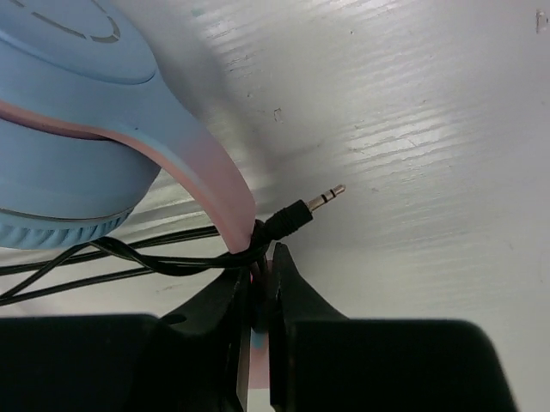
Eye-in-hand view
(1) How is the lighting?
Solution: The lighting is rather dim, with soft glare on the pale surface.
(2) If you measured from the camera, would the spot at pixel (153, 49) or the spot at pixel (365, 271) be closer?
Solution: spot at pixel (153, 49)
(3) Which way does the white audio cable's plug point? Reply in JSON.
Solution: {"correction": "the audio cable is black, not white", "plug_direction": "up and to the right"}
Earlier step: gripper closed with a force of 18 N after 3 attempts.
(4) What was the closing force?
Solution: 18 N
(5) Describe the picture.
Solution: A dark gripper is at a pair of blue and pink headphones with a bundled black cable on a pale, wood-grained surface.
